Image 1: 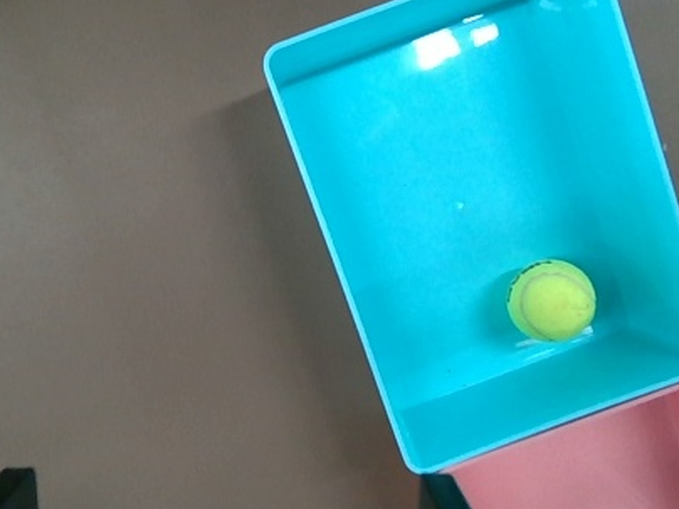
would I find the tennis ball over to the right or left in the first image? right
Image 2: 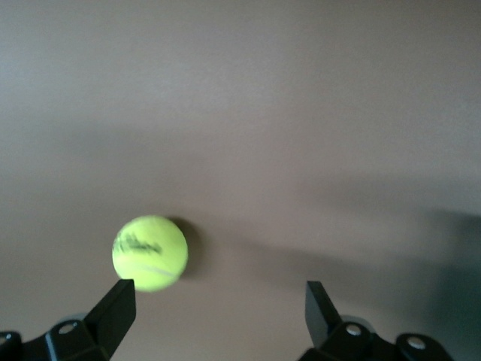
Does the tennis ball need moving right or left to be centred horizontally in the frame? right
